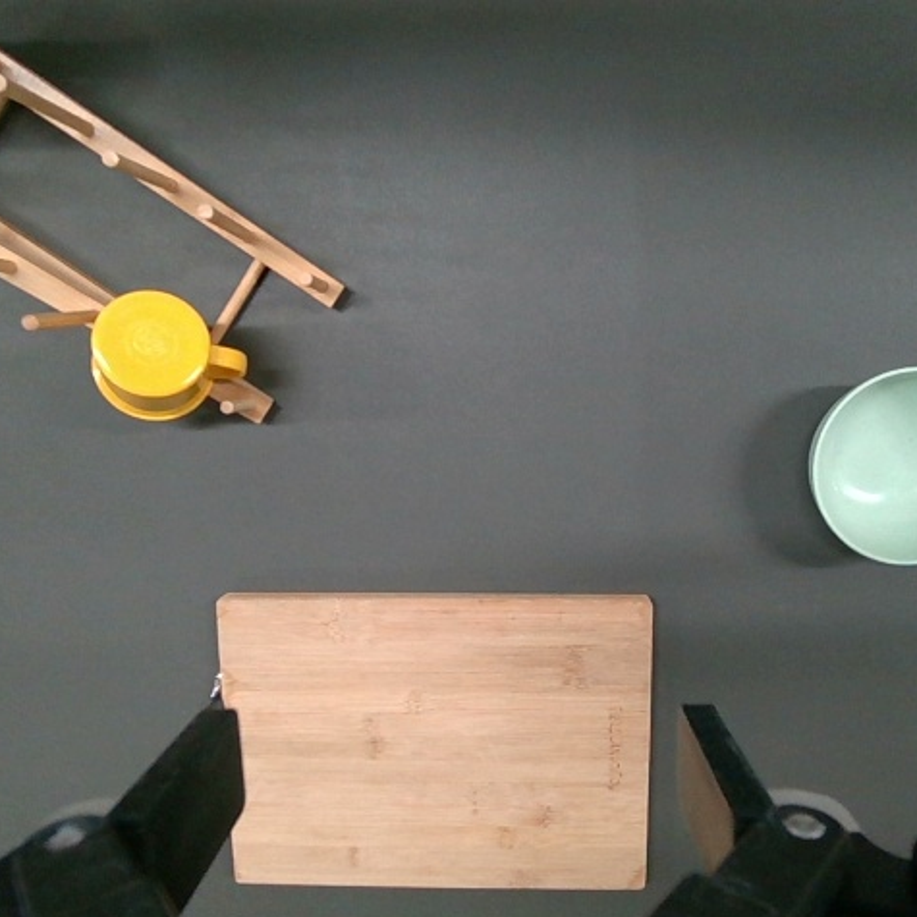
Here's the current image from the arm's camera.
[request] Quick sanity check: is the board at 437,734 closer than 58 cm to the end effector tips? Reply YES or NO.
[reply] YES.
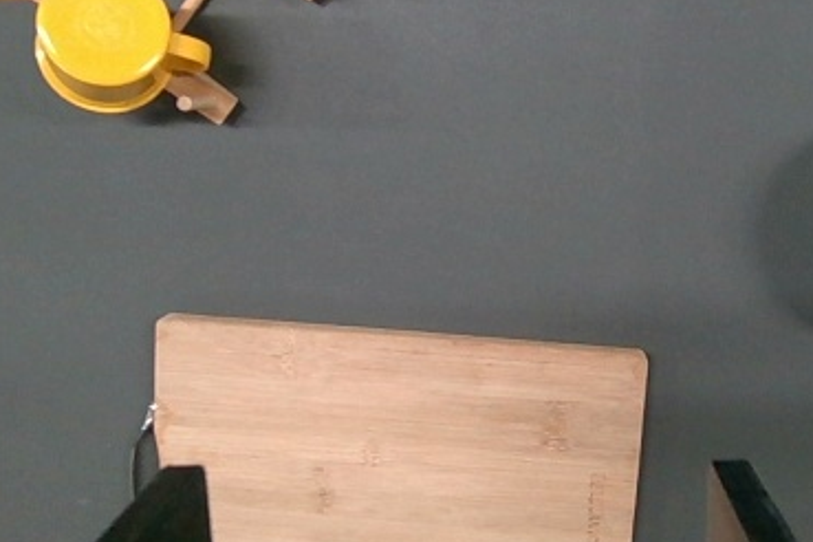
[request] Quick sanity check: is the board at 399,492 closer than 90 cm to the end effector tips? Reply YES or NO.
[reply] YES.
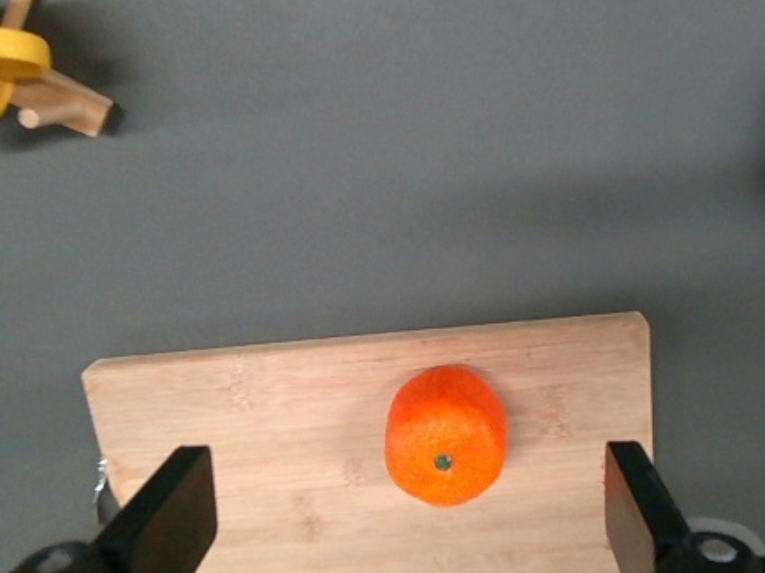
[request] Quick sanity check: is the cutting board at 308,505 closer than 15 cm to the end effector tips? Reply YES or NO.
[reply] NO.
